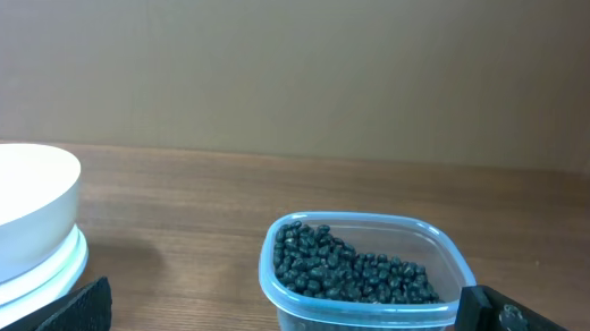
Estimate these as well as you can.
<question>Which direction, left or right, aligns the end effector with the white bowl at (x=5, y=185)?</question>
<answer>Left</answer>
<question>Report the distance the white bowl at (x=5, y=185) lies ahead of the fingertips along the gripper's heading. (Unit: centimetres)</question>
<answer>Approximately 25.3 cm</answer>
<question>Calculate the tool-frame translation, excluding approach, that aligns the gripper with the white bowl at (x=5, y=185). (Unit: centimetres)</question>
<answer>28.9 cm to the left / 9.8 cm down</answer>
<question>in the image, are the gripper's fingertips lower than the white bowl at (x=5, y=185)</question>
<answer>Yes</answer>
